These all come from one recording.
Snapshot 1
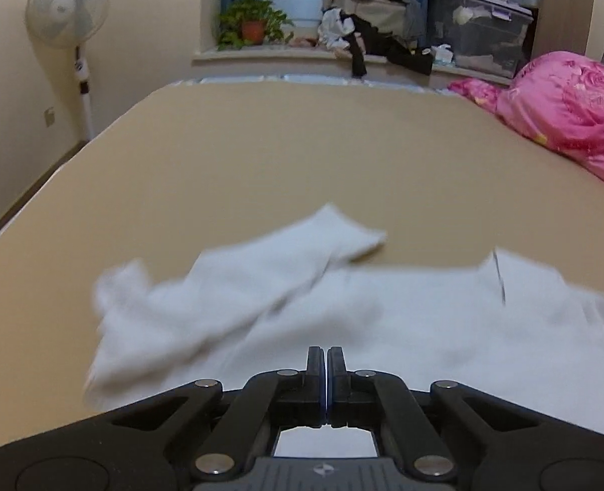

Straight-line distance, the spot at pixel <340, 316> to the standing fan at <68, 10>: 1.743 m.
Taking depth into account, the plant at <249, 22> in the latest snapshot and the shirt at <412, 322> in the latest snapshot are 2.071 m apart.
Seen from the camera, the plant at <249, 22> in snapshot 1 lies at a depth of 1.849 m.
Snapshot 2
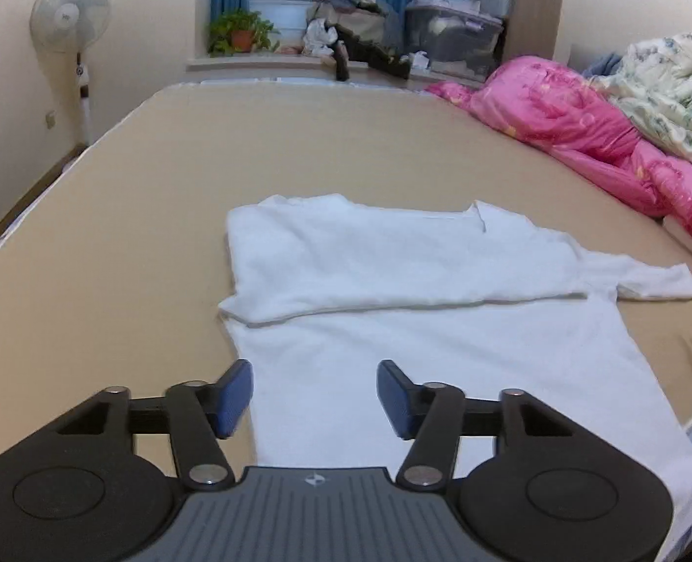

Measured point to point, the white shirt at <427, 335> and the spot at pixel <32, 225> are 0.543 m apart.
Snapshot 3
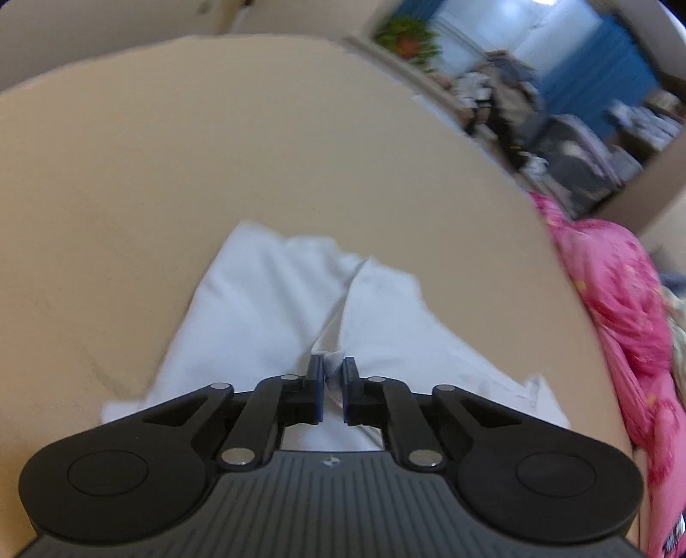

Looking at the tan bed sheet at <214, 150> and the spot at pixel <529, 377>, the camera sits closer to the tan bed sheet at <214, 150>.
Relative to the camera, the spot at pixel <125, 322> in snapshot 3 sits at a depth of 0.150 m.
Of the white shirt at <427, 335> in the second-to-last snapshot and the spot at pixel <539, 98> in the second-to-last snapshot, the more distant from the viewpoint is the spot at pixel <539, 98> in the second-to-last snapshot.
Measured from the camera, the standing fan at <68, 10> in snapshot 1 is 1.151 m away.
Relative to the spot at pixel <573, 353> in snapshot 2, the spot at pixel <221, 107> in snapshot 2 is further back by 0.570 m.
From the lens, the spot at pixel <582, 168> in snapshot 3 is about 1.415 m away.
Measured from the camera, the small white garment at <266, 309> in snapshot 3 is 0.187 m away.
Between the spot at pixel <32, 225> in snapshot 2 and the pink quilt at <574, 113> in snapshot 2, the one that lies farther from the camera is the pink quilt at <574, 113> in snapshot 2.
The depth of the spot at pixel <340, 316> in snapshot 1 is 0.321 m.
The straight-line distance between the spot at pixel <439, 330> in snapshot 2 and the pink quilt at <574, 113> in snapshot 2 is 1.070 m.
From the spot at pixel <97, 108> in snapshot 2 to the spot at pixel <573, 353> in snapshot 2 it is 2.195 m.
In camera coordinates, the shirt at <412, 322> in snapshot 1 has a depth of 0.324 m.
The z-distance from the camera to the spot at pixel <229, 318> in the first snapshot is 0.307 m.
